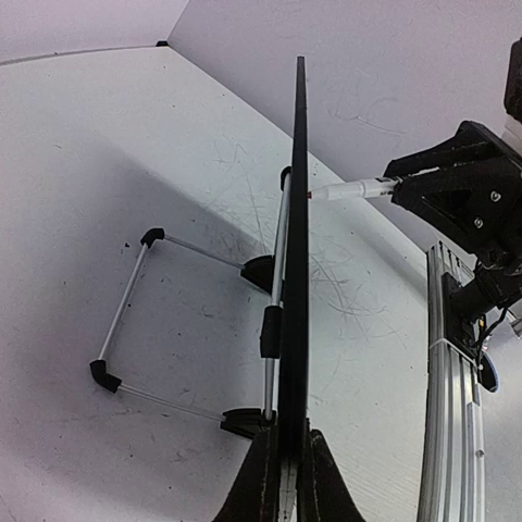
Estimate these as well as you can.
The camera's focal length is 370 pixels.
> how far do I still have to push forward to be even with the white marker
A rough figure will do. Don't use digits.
thirteen centimetres
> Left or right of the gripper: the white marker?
right
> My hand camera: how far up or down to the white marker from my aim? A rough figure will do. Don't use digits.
four centimetres up
